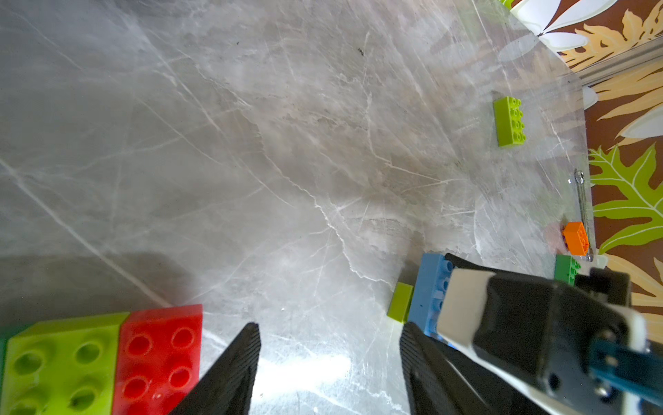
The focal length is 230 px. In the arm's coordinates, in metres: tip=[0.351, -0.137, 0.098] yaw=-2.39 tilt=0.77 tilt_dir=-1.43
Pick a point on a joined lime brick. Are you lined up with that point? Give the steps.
Joined lime brick: pixel (509, 124)
Spot straight below the gripper: (272, 294)
Gap right in the image ≈ 0.325 m
Gap up in the image ≈ 0.187 m
Image right, in the arm's axes = (cos(yaw), sin(yaw)) = (cos(-2.39), sin(-2.39)) = (-0.731, -0.683)
Image up, in the arm's axes = (-sin(yaw), cos(yaw)) = (0.683, -0.731)
Move = gap right × image right + gap up × image up = 0.325 × (-0.731, -0.683) + 0.187 × (0.683, -0.731) = (-0.110, -0.359) m
Goal = tip + move = (0.351, -0.137) + (-0.110, -0.359) = (0.241, -0.496) m
Distance to move = √((-0.110)² + (-0.359)²) = 0.375 m
Lined up (within 0.02 m)? 0.375 ≥ 0.02, so no
